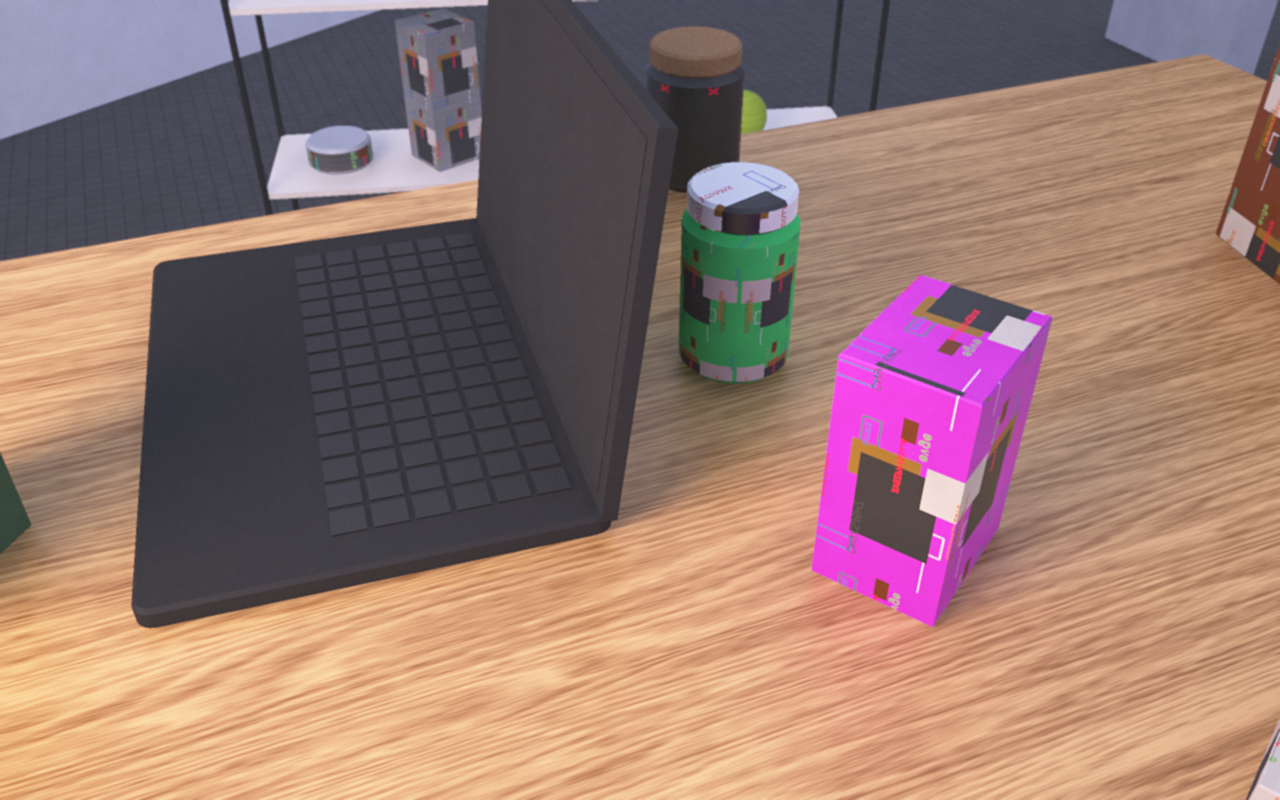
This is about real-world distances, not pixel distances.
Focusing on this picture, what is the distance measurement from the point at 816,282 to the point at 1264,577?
30.7 cm

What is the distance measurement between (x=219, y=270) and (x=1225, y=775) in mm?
594

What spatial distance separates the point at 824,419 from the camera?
1.976 feet

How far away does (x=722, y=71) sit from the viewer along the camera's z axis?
763 millimetres

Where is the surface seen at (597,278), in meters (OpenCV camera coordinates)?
(-0.019, -0.053, 0.502)

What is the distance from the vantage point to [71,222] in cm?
241.1

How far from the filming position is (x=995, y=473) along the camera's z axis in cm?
48.0

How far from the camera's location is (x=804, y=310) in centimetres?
68.9

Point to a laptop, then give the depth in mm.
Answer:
[415, 357], 627 mm

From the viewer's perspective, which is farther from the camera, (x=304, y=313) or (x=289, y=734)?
(x=304, y=313)

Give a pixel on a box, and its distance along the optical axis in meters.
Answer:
[925, 443], 0.439 meters

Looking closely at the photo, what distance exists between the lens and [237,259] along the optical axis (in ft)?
2.341

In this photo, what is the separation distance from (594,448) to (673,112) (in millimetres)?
335

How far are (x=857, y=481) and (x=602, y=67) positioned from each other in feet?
0.663

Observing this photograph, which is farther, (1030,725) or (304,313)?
(304,313)

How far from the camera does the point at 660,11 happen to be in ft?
11.562

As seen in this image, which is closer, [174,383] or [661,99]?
[174,383]

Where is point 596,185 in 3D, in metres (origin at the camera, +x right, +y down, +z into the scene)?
(-0.019, -0.093, 0.494)

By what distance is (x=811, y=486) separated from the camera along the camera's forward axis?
55.9cm
